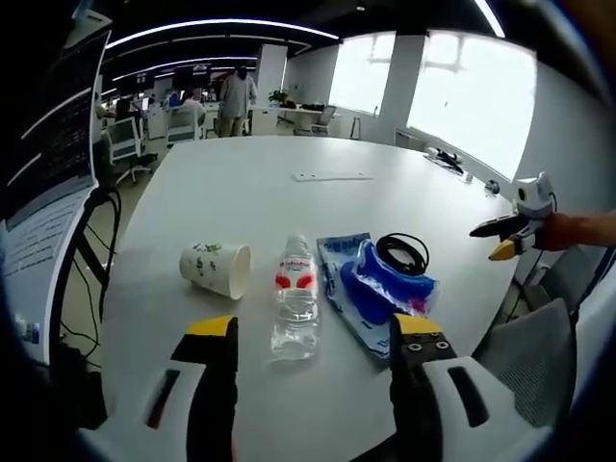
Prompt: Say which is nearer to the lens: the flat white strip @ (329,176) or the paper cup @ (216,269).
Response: The paper cup.

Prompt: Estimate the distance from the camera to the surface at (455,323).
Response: 24.6 centimetres.

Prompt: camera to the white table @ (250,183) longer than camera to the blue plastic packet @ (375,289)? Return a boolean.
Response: True

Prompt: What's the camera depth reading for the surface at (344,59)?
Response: 330.8 centimetres.

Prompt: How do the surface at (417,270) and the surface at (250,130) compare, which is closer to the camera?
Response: The surface at (417,270).

